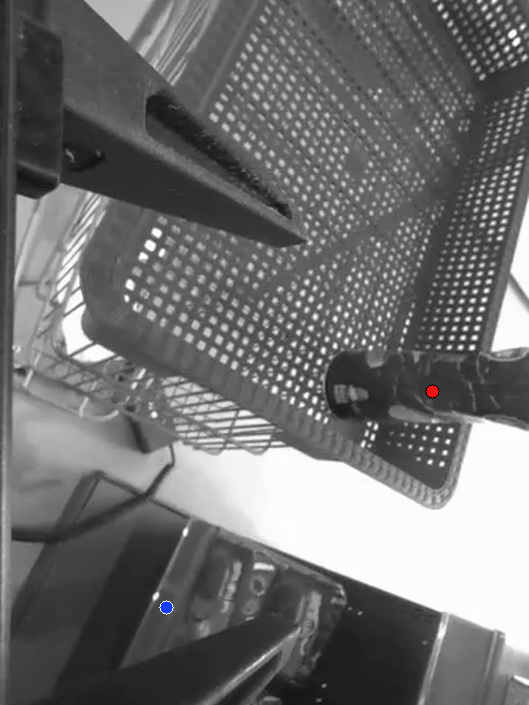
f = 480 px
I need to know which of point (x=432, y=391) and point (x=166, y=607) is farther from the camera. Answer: Point (x=166, y=607).
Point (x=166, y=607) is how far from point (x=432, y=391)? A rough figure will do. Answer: About 48 cm.
